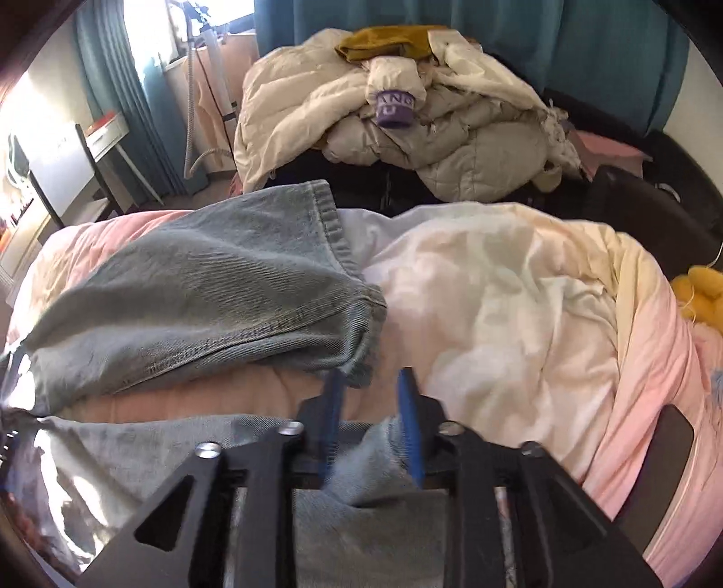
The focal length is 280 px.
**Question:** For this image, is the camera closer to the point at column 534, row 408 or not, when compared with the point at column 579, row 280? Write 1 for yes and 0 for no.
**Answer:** 1

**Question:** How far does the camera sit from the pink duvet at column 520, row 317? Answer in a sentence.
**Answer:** Its depth is about 0.188m.

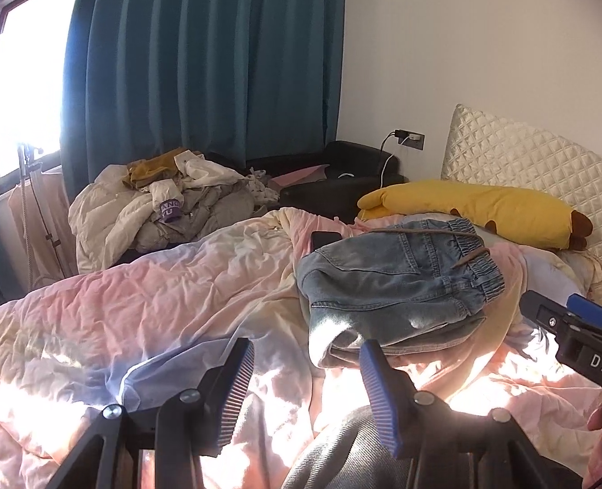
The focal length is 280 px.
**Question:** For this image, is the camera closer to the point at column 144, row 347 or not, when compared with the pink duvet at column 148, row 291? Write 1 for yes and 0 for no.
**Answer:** 1

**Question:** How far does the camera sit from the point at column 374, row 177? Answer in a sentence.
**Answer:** Its depth is about 1.259m.

